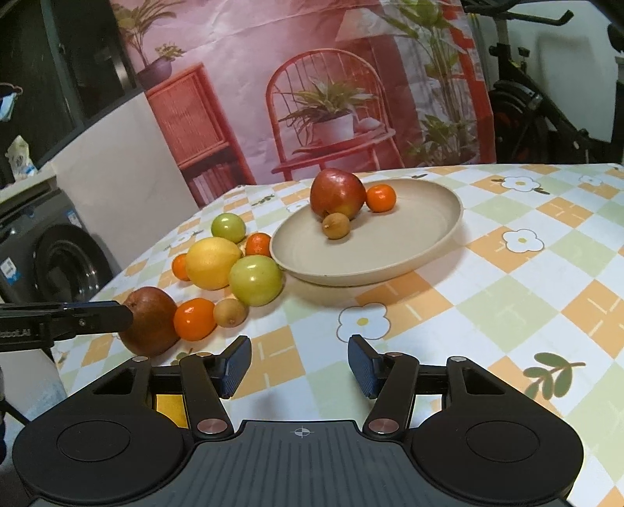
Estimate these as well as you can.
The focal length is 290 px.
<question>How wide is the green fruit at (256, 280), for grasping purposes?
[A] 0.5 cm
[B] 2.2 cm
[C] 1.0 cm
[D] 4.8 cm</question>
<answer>D</answer>
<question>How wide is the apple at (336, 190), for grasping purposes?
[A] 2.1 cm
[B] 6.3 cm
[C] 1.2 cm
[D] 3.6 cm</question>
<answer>B</answer>
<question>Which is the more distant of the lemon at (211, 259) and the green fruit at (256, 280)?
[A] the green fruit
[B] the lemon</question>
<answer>B</answer>
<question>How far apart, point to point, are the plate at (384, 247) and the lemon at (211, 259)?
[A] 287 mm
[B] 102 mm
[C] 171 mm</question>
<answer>C</answer>
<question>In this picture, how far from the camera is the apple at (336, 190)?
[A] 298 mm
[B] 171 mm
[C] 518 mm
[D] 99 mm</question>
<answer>A</answer>
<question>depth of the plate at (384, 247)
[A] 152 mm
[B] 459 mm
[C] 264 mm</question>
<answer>C</answer>
